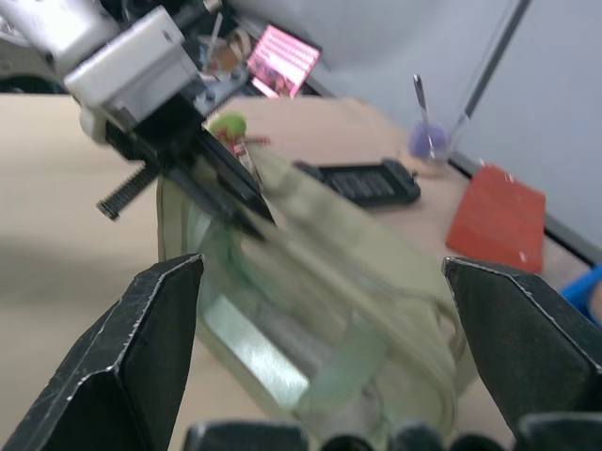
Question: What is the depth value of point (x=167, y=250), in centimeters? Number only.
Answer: 27.8

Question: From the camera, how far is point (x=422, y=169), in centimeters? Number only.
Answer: 67.2

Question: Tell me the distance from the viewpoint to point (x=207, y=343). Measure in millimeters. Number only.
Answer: 313

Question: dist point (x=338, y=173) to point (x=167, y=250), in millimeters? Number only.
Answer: 330

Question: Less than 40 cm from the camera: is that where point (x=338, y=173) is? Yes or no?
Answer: no

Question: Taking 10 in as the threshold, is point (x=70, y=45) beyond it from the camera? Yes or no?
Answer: no

